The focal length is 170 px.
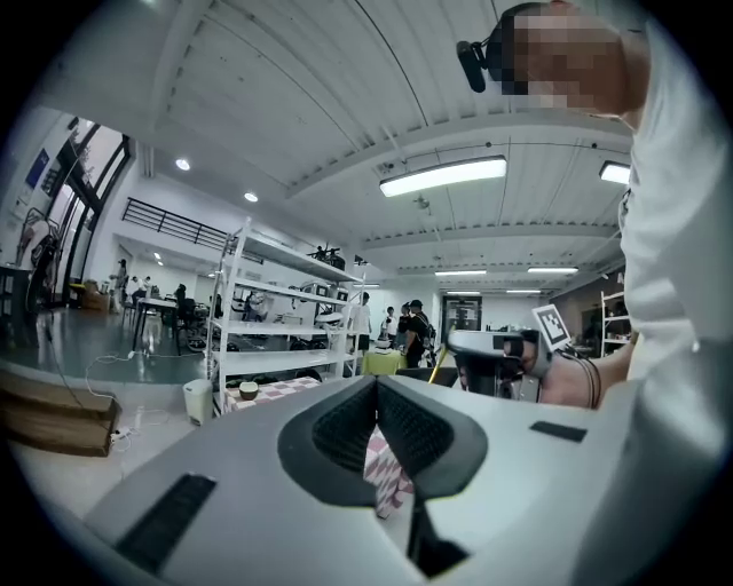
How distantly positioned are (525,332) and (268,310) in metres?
6.18

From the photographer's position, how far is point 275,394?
812mm

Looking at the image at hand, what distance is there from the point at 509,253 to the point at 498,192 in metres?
2.14

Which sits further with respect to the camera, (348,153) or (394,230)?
(394,230)

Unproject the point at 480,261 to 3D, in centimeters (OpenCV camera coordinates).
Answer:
(280.4, -78.6, 395.0)

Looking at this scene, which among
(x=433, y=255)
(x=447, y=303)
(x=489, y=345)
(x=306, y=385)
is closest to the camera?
(x=489, y=345)

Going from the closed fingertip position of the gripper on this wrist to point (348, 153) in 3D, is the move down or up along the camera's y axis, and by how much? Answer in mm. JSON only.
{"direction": "up", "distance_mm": 1524}

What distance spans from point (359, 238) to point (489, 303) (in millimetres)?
4069

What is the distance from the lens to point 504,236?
2316 millimetres

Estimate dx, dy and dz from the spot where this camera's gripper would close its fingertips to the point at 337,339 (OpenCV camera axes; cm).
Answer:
(-60.3, 79.9, 292.2)

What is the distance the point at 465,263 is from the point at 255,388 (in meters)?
4.84

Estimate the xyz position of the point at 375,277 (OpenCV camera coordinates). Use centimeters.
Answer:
(15.0, -46.3, 539.5)

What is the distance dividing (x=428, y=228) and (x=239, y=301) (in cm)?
650.0

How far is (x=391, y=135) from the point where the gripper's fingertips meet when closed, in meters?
1.63

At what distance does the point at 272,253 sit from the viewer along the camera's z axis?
1840mm

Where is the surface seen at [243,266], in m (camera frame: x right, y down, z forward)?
(-5.305, -1.097, 6.260)

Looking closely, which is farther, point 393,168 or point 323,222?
point 323,222

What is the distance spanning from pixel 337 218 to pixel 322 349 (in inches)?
91.38

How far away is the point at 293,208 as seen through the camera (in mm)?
2319

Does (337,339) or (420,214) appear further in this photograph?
(337,339)

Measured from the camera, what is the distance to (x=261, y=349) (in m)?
3.38

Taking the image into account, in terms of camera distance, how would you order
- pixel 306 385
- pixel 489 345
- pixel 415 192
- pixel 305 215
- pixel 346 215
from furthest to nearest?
pixel 346 215
pixel 305 215
pixel 415 192
pixel 306 385
pixel 489 345

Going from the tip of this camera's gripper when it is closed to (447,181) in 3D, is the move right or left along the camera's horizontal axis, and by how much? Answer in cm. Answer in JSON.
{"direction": "right", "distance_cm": 70.1}

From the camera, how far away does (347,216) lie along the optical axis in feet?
9.22

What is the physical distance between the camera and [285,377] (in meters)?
2.18

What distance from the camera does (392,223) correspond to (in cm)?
291.4

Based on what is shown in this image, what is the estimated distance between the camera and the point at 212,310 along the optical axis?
144.9 cm
